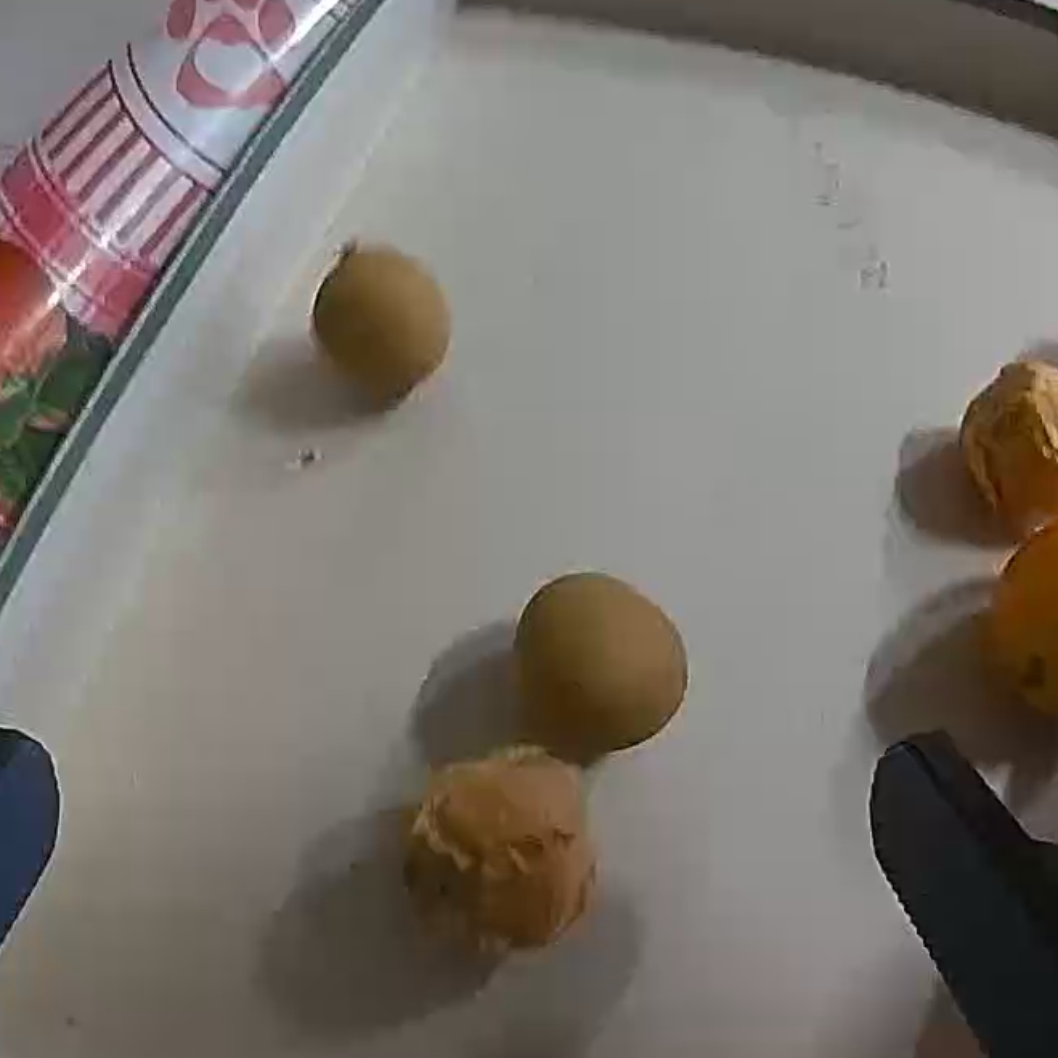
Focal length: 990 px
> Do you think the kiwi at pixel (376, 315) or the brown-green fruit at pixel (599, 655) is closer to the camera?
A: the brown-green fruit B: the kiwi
A: the brown-green fruit
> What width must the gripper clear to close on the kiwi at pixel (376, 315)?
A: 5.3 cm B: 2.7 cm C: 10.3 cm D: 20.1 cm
B: 2.7 cm
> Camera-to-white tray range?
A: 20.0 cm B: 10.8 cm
A: 20.0 cm
